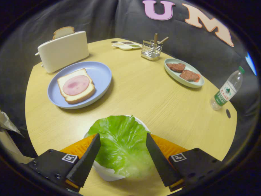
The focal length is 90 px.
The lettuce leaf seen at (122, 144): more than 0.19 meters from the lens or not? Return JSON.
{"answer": false}
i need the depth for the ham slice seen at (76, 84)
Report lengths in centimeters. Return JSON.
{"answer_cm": 22.3}
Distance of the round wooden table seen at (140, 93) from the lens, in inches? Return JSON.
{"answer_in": 10.7}
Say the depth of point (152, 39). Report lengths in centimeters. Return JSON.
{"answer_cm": 59.9}
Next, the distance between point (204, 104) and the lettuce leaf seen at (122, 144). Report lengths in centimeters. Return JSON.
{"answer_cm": 32.7}
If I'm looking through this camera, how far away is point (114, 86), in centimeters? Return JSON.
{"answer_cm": 27.7}
